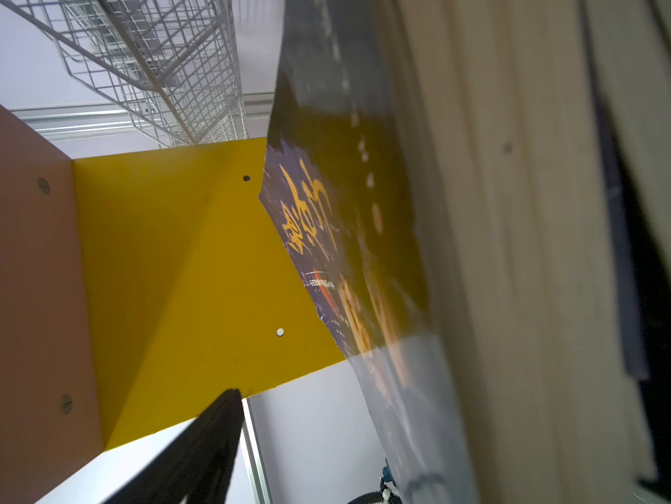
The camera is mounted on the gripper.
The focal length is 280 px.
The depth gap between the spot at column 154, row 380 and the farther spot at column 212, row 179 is 3.4 cm.
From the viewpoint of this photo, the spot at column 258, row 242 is 24.6 cm away.
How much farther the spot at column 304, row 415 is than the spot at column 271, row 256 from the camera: 40.7 cm.
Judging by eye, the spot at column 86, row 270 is 21.9 cm from the camera.
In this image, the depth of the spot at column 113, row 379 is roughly 21.0 cm.
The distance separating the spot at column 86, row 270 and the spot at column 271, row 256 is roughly 12.9 cm.
